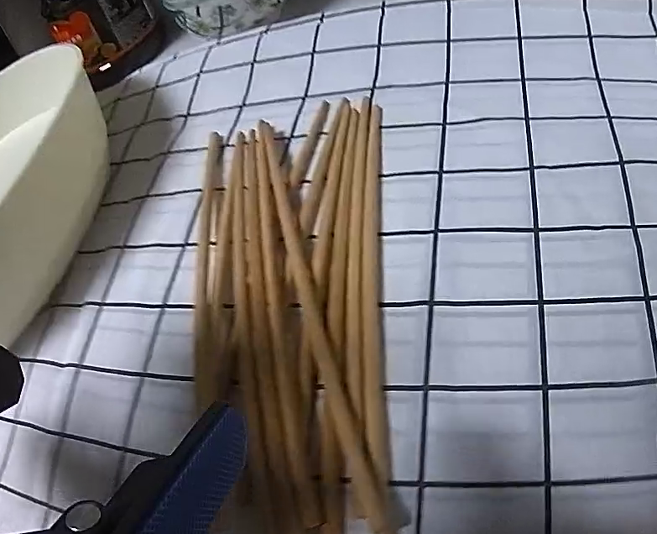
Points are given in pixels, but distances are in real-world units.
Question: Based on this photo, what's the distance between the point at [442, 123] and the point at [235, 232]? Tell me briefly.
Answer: Roughly 132 mm in a straight line.

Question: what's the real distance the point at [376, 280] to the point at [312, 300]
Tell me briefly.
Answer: approx 30 mm

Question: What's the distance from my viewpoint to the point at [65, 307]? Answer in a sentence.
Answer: That's 298 mm.

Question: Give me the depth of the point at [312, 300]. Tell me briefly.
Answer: 233 mm from the camera.

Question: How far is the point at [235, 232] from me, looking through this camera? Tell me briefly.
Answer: 277 mm from the camera.

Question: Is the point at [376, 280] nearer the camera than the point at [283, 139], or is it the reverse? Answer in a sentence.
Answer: Pretty sure it's the point at [376, 280].

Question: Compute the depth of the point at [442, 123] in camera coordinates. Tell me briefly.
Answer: 287 mm.

